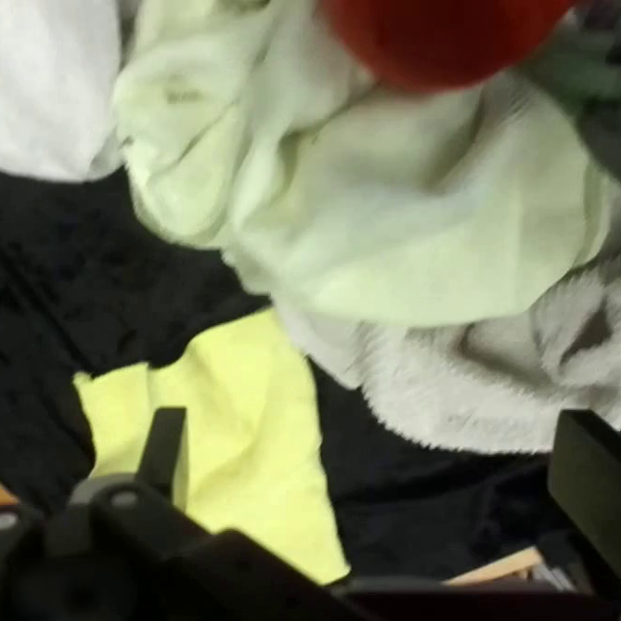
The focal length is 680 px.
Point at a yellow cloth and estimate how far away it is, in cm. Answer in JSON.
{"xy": [239, 379], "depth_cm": 38.8}
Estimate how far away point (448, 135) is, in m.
0.25
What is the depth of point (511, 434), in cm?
33.4
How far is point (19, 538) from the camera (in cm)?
10.2
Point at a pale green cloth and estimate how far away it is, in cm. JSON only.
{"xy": [395, 207], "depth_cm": 24.7}
